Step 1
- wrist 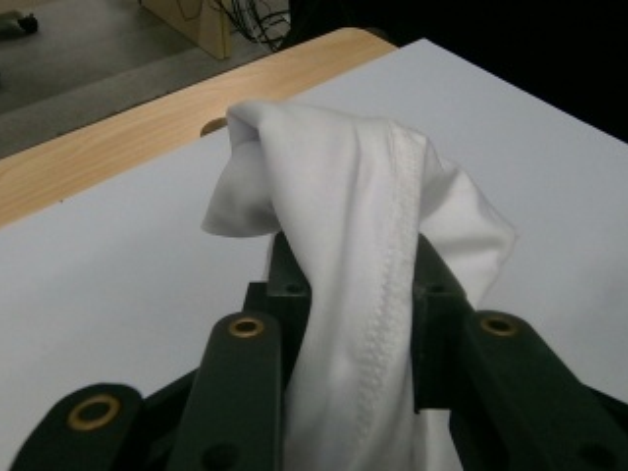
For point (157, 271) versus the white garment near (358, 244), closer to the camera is the white garment near (358, 244).
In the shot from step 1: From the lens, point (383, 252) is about 8.8 centimeters away.
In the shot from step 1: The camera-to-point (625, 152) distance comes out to 37.1 centimeters.
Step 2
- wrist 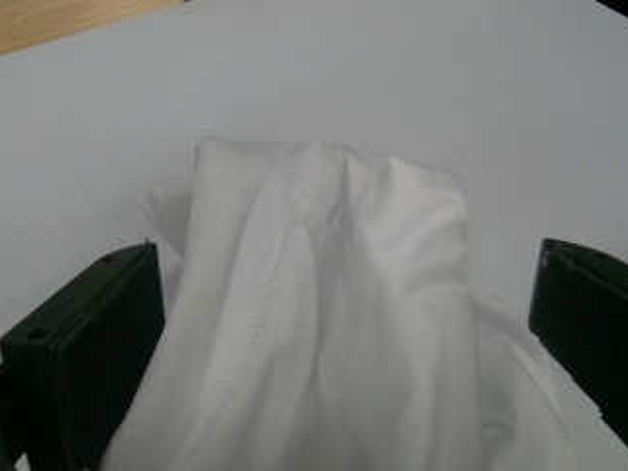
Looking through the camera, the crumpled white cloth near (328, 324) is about 9.1 centimeters away.
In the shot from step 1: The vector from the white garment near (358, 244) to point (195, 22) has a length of 173.0 centimeters.
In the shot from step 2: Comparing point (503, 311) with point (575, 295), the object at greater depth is point (503, 311).
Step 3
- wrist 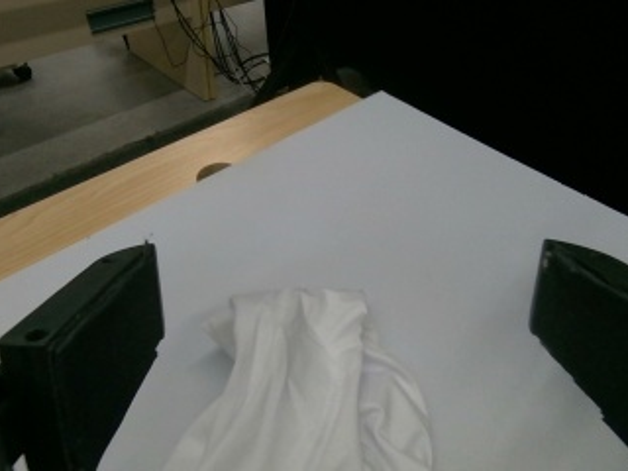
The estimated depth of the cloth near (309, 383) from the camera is 22.3 centimeters.
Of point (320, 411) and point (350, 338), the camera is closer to point (320, 411).
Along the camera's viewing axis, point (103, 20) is 121.6 centimeters out.
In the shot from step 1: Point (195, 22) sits 156.0 centimeters from the camera.
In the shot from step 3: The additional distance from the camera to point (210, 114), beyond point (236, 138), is 111.4 centimeters.
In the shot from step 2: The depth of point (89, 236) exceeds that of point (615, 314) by 9.4 centimeters.
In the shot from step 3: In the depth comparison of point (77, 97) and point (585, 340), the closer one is point (585, 340).
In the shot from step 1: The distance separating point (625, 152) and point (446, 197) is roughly 34.2 centimeters.
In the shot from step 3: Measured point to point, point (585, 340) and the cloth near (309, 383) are 16.3 centimeters apart.
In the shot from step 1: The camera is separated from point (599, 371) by 24.0 centimeters.
